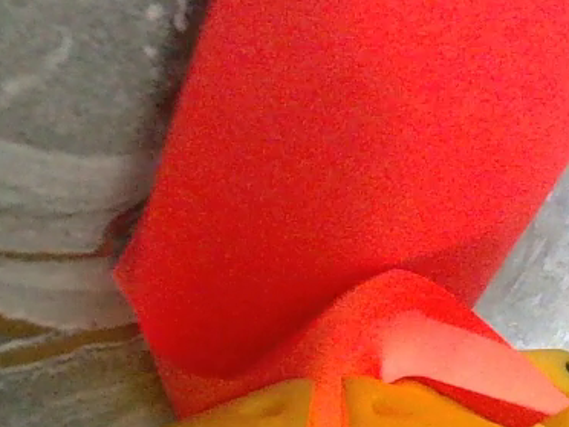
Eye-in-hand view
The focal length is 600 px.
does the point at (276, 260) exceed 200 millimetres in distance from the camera No.
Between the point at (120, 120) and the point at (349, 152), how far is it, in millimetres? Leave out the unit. 32
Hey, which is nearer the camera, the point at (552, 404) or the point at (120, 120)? point at (120, 120)
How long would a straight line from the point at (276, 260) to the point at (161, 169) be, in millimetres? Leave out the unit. 24
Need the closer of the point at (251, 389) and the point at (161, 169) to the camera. point at (161, 169)
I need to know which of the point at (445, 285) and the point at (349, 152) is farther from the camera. point at (445, 285)
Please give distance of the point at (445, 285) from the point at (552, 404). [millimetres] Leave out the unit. 28
